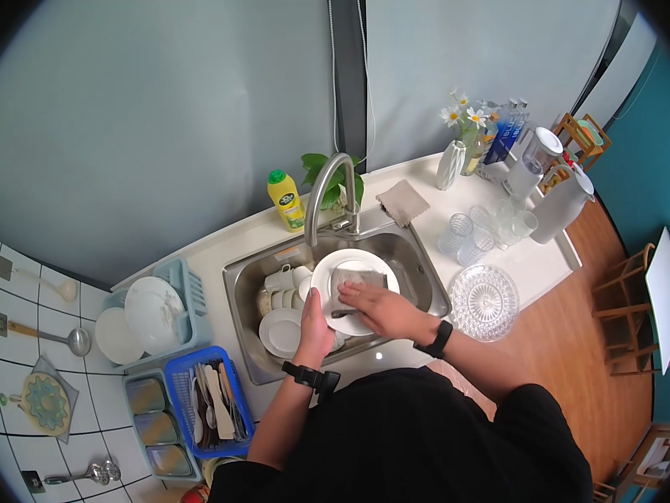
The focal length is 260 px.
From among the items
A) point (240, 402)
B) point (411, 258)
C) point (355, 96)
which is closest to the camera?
point (240, 402)

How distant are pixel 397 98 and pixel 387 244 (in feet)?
1.545

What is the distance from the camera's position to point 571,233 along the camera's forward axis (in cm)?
180.2

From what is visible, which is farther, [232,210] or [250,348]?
[232,210]

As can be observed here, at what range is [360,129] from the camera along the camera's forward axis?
0.720 metres

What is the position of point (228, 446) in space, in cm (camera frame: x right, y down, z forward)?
(-30.2, 53.8, 51.9)

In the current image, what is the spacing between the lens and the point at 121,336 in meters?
0.601

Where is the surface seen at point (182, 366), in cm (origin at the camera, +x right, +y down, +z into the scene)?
(-44.2, 32.4, 59.3)

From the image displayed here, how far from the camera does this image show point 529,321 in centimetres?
128.3

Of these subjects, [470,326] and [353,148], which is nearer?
[470,326]

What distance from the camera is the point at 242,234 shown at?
0.789 m

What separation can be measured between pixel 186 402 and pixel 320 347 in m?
0.489

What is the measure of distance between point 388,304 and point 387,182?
505mm

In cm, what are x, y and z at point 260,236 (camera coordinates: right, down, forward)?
(-23.9, -5.0, 80.1)

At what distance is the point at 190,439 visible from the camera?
493mm

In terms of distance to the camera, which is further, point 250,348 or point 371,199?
point 371,199

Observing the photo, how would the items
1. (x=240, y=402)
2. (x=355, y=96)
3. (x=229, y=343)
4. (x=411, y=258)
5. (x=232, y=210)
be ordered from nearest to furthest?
(x=240, y=402) → (x=355, y=96) → (x=229, y=343) → (x=411, y=258) → (x=232, y=210)

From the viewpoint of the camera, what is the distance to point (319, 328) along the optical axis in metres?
0.478

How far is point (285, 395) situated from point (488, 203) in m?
0.827

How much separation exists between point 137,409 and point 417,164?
1.289 m

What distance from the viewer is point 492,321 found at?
24.64 inches

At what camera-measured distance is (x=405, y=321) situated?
1.377 ft

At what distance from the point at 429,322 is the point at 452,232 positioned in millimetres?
297
